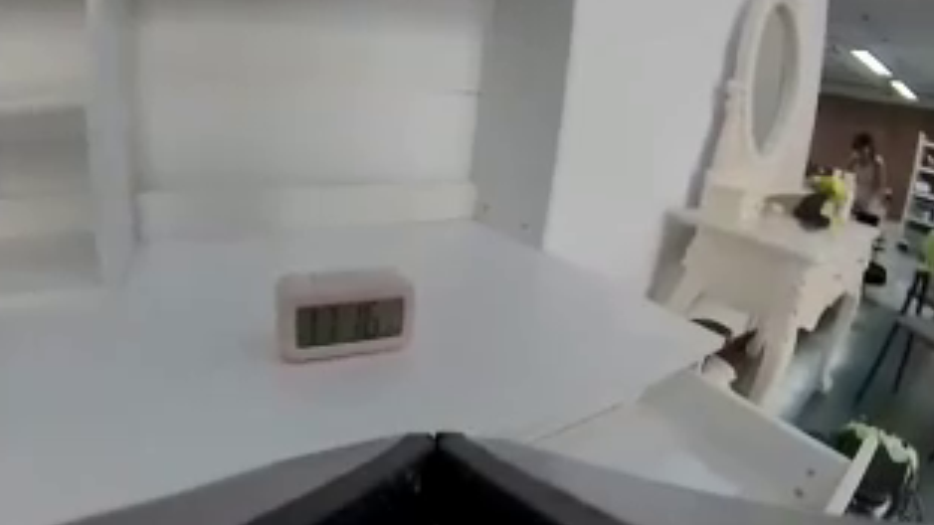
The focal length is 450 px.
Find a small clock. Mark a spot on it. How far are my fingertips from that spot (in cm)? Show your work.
Where the fingertips would meet: at (454, 431), depth ≈ 11.0 cm
Small clock: at (326, 311), depth ≈ 41.8 cm
Ahead = object depth - fingertip depth = 41.8 - 11.0 = 30.8 cm
Right of the fingertips ≈ -10.0 cm
Down from the fingertips ≈ 3.0 cm
Distance = √(ahead² + right² + down²) = √(30.8² + (-10.0)² + 3.0²) = 32.5 cm
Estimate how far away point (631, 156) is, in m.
1.201
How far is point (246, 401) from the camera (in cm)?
36.3
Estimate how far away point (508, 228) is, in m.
0.912
